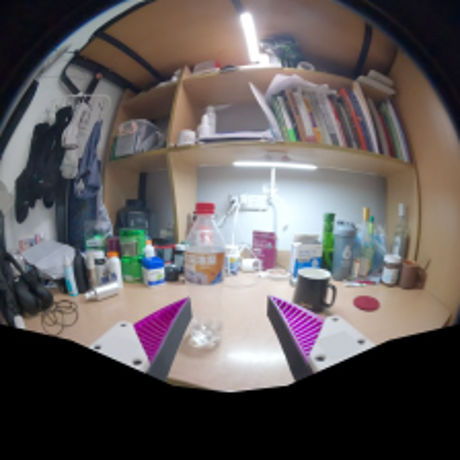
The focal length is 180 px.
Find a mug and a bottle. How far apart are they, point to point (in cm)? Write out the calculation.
Mug: at (313, 290), depth: about 38.2 cm
Bottle: at (202, 251), depth: about 24.9 cm
Difference in the image plane: about 26.5 cm
Depth difference = 38.2 - 24.9 = 13.3 cm
Distance = sqrt(difference in the image plane^2 + depth difference^2) = sqrt(26.5^2 + 13.3^2) = 29.7 cm
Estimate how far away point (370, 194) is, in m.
0.76
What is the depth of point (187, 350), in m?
0.25
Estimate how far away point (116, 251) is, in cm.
52.9
